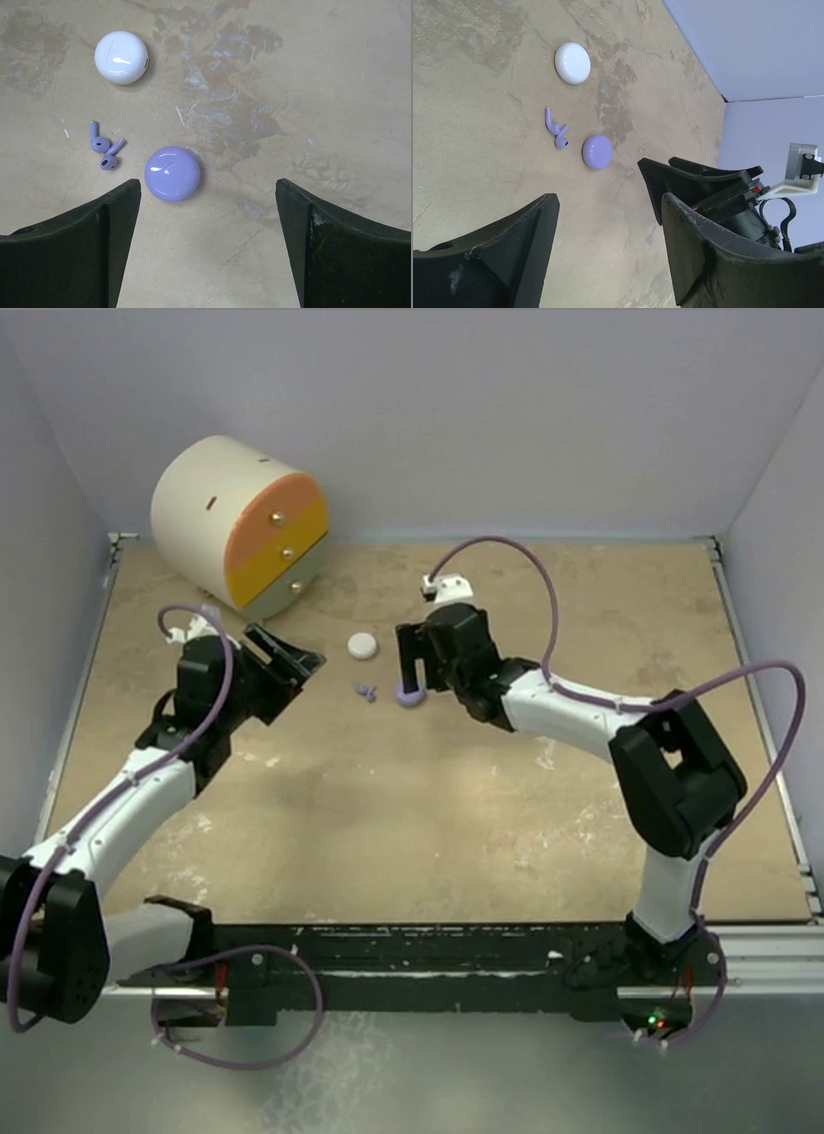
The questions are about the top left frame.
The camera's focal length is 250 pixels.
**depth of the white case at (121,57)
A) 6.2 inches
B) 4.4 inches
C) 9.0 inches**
C

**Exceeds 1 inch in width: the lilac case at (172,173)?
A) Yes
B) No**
A

